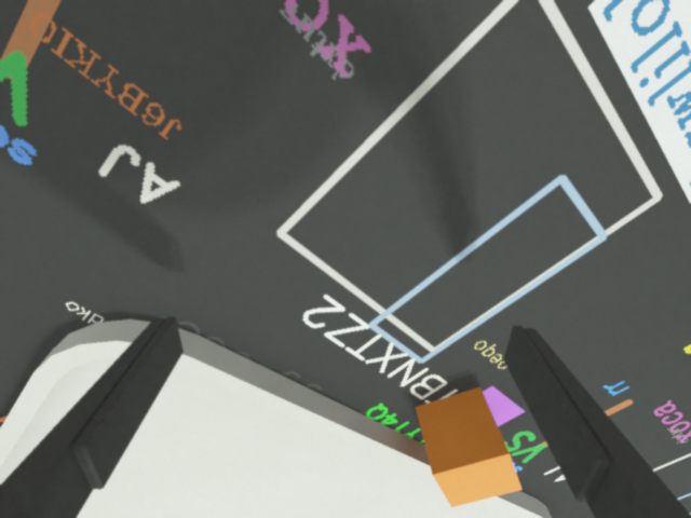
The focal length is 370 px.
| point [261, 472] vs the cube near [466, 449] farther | Point [261, 472]. |
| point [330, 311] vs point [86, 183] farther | Point [330, 311]. |
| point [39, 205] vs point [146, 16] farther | Point [39, 205]. |
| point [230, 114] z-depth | 9 cm. |
